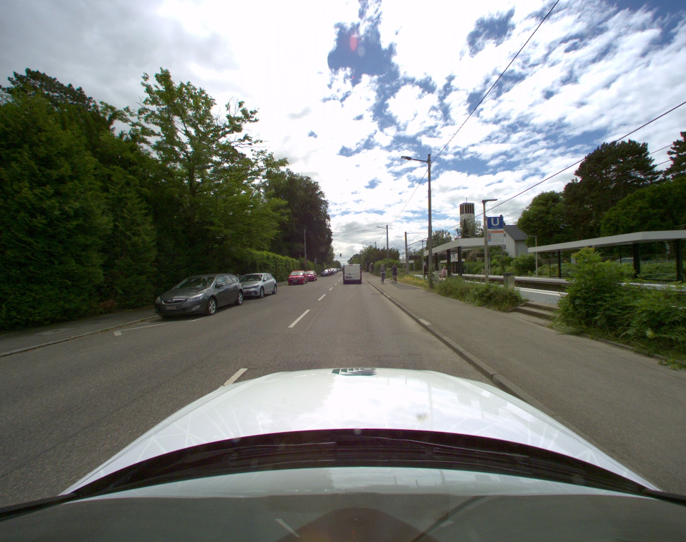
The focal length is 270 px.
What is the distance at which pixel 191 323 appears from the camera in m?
8.45

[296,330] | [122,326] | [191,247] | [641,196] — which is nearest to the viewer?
[296,330]

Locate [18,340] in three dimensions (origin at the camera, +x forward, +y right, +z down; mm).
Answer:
(7001, -8160, 1721)

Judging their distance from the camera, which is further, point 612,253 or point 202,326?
point 612,253

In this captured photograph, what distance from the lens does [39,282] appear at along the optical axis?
8.22 meters

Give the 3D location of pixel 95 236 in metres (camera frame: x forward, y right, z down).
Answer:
(9.46, -8.52, -1.17)

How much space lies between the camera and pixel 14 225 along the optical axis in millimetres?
7514

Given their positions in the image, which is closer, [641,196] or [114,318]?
[114,318]

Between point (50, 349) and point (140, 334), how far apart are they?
1.59m

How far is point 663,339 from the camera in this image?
13.8 feet

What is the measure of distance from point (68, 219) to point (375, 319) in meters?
10.2

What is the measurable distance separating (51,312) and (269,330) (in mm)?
7127

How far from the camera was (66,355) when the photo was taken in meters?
5.61

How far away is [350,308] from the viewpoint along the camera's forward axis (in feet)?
34.3

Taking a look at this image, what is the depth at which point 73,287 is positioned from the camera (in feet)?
30.1

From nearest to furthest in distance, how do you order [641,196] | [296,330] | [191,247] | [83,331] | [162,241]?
[296,330] → [83,331] → [162,241] → [191,247] → [641,196]

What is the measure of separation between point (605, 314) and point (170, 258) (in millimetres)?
16300

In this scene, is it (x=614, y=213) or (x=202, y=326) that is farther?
(x=614, y=213)

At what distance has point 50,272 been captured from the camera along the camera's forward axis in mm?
8329

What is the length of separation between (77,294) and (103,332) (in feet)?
9.03

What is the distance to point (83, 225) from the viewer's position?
351 inches

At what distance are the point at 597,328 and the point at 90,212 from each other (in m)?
14.5

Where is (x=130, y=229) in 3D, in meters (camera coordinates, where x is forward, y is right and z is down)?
(11.37, -8.84, -1.73)
